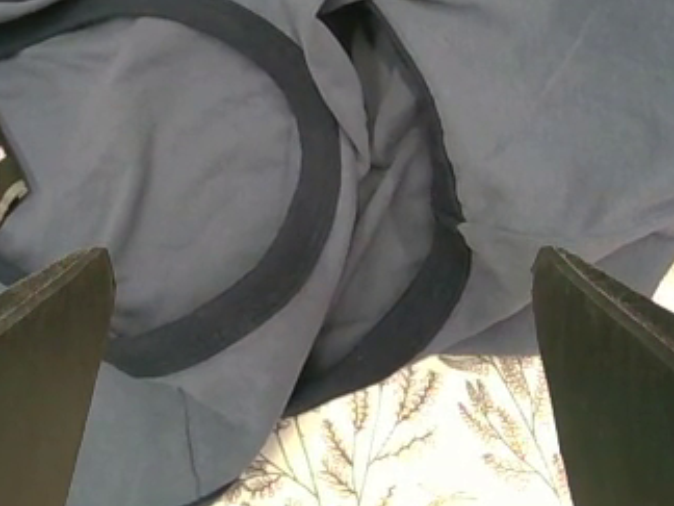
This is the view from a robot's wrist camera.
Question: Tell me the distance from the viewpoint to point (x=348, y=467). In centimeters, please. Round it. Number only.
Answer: 29

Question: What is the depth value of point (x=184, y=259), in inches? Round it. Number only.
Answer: 12

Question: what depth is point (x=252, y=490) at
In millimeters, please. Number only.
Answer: 296

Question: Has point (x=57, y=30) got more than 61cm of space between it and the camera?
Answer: No.

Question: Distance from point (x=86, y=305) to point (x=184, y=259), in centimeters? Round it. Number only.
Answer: 17

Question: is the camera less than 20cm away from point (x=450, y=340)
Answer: No.

